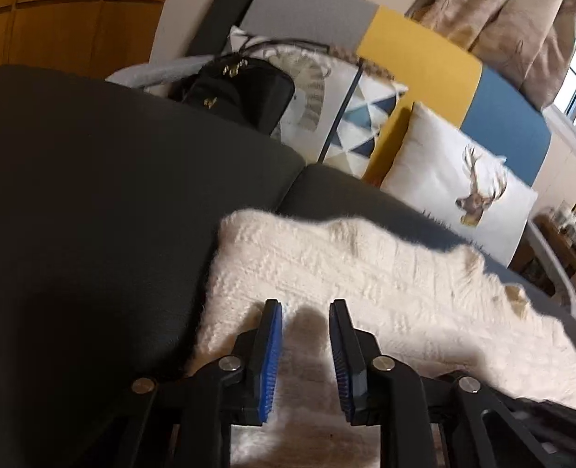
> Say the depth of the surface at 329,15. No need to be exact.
26 inches
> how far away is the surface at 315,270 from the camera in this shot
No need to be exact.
6 inches
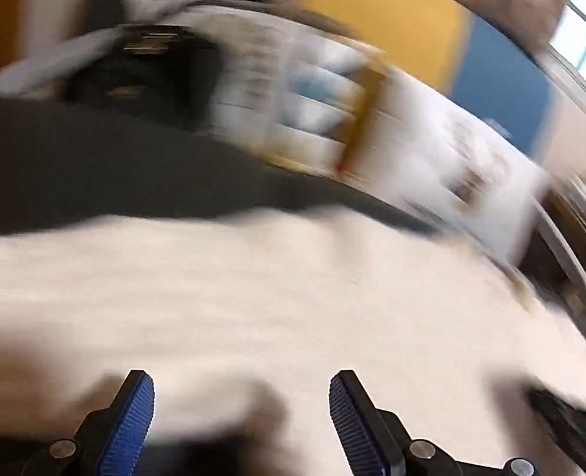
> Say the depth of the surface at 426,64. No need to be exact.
30 inches
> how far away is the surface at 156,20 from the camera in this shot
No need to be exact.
24 inches
